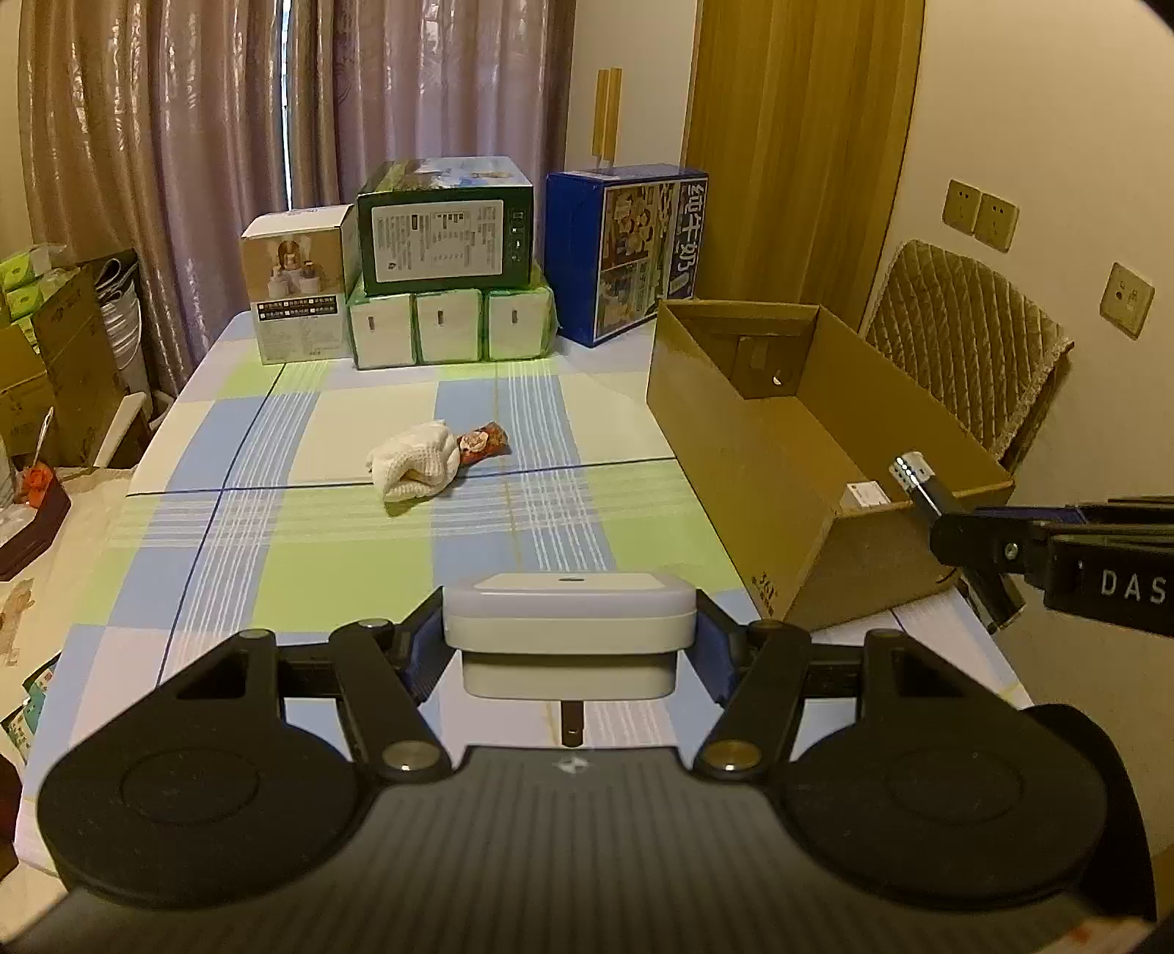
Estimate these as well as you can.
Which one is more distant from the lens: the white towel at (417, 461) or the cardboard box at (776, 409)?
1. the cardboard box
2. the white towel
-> 1
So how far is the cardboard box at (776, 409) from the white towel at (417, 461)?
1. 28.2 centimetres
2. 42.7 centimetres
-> 2
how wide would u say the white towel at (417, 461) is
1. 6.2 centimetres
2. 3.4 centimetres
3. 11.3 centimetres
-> 1
